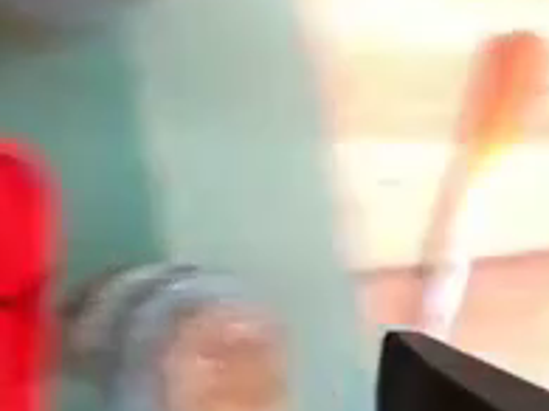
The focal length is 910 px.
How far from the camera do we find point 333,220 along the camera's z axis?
0.271m

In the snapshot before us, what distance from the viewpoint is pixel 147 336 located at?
0.591 feet

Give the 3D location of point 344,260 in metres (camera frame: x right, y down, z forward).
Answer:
(0.019, 0.016, 0.273)

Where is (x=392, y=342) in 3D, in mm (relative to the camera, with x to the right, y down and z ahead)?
(13, 16, 112)

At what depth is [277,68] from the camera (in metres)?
0.261

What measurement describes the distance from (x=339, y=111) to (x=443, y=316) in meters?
0.071

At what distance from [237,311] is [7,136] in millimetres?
78

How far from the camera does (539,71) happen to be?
313 mm

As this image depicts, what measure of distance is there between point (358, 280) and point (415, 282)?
0.020 m

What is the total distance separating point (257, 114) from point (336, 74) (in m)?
0.029

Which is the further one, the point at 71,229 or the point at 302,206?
the point at 302,206

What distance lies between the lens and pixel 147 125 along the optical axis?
0.787ft

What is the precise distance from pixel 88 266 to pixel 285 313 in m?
0.061

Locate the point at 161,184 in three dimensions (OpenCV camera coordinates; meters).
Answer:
(-0.030, -0.006, 0.242)

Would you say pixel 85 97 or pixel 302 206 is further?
pixel 302 206

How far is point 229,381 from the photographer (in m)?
0.181

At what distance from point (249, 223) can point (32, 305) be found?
4.77 inches

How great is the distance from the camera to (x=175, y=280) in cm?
19.1

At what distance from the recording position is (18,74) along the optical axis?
0.221 meters

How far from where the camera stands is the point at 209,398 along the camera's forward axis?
0.178 m
